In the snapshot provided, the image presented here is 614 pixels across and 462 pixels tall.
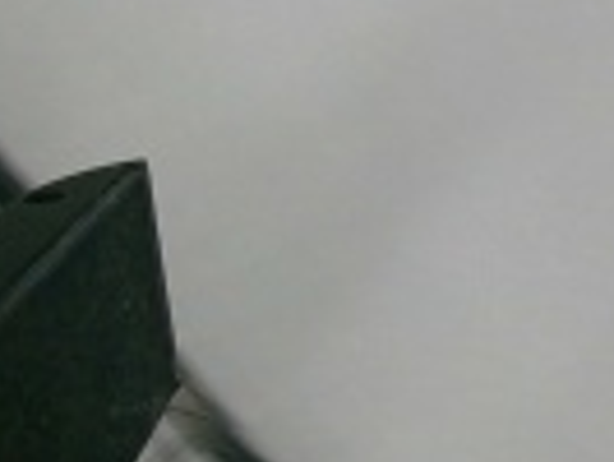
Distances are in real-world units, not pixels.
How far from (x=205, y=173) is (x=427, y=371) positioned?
78mm

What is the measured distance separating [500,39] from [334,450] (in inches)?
4.82

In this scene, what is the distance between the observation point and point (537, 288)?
25.5 centimetres

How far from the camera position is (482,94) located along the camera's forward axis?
274 millimetres

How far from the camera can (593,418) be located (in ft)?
0.796

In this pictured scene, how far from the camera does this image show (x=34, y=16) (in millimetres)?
290

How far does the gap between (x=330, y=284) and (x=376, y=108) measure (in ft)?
0.167

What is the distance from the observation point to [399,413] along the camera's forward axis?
9.71 inches

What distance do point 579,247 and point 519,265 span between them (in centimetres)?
1.7

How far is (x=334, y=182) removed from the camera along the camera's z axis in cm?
26.8

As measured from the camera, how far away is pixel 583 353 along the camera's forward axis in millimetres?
248

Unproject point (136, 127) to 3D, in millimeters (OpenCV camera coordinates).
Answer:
(-43, -27, 277)

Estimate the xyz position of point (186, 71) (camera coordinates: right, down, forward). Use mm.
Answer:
(-31, -43, 282)

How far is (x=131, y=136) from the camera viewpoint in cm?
27.6

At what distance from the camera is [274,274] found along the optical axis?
261 millimetres

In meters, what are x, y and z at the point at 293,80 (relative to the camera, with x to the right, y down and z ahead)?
(-0.003, -0.041, 0.279)

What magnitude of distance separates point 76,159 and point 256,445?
8.9 centimetres
